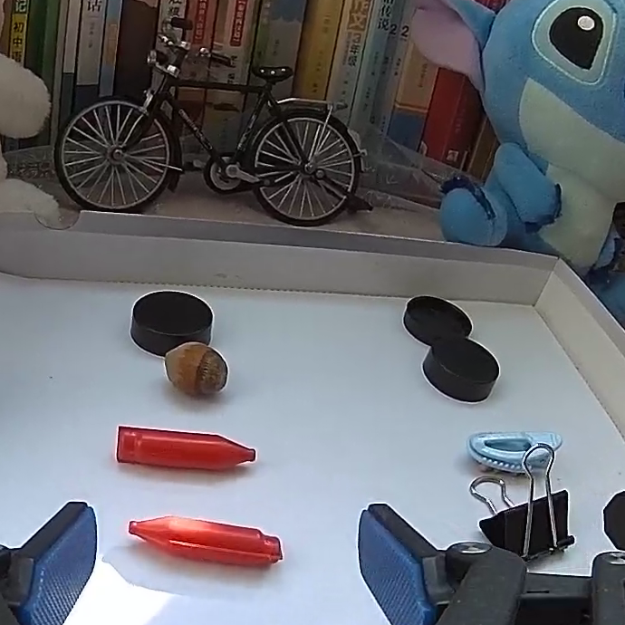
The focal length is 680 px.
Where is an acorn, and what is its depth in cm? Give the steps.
Pixel: (196, 369)
Opposite edges: (184, 344), (210, 397)
Size in pixels = √((210 - 184)² + (397 - 344)²) = 59 px
True size ≈ 2.2 cm
Distance from the camera = focal length · true size / size in pixels = 680 · 2.2 / 59 = 25.4 cm
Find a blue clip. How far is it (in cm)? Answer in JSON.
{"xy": [513, 450], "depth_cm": 24.3}
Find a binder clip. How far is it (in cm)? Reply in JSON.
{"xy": [531, 521], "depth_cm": 21.1}
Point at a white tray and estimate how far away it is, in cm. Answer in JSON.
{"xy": [553, 290], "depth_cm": 33.8}
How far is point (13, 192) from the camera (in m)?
0.300
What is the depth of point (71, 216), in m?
0.301
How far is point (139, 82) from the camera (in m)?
0.383
